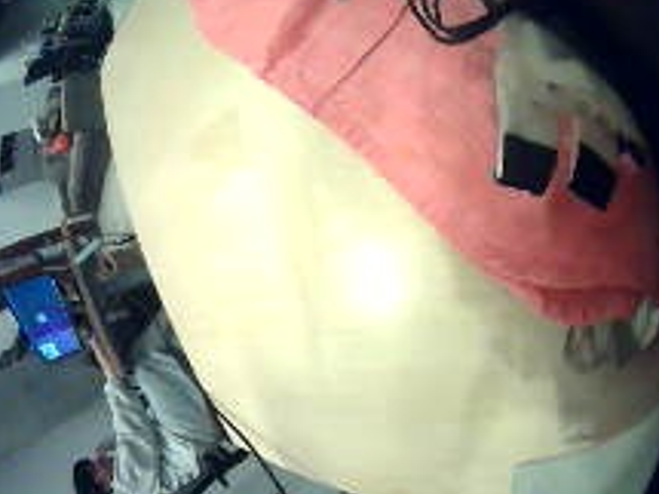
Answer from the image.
**Question:** Is the gap between the camera and the spot at pixel (222, 231) smaller than 7.5 cm?
**Answer:** nope

**Question:** As seen in the photo, which lies farther from the camera: the spot at pixel (476, 326) or the spot at pixel (225, 348)? Answer in a sentence.
**Answer:** Of the spot at pixel (476, 326) and the spot at pixel (225, 348), the more remote from the camera is the spot at pixel (225, 348).

**Question:** Distance of the spot at pixel (127, 412) from the lens? (Unit: cm) Answer in a sentence.
**Answer:** In camera coordinates, the spot at pixel (127, 412) has a depth of 53.5 cm.

**Question:** Checking: how far is the spot at pixel (157, 130) from my camera right now? (Unit: cm) Answer in a sentence.
**Answer:** Along the camera's viewing axis, the spot at pixel (157, 130) is 19.0 cm out.

